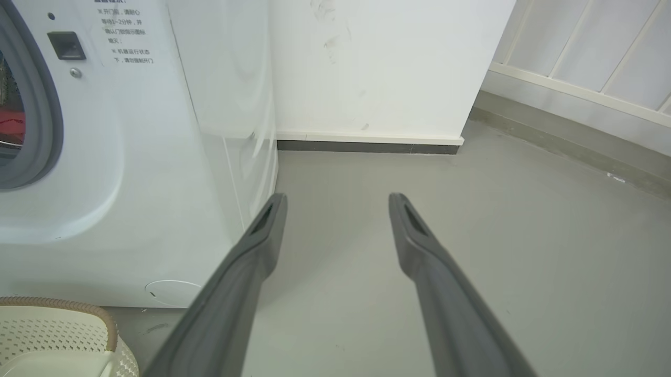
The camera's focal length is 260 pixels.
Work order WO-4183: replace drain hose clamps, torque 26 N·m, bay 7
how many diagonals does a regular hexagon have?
A regular hexagon has 9 diagonals.
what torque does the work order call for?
26 N·m
Which is closest to the camera between the point at (565, 170) and the basket near (63, 324)? Answer in a sentence.
The nearer one is the basket near (63, 324).
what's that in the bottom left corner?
A cream basket with a brown rim
Is the point at (357, 33) less than 34 cm out from the lens?
no
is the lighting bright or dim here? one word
Bright
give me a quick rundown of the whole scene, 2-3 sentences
A white front-loading washing machine stands on the left, with a cream basket with a brown rim in front of it. The floor is bare grey, with white panels or walls behind and to the right. Two dark grey gripper fingers reach in from the bottom.
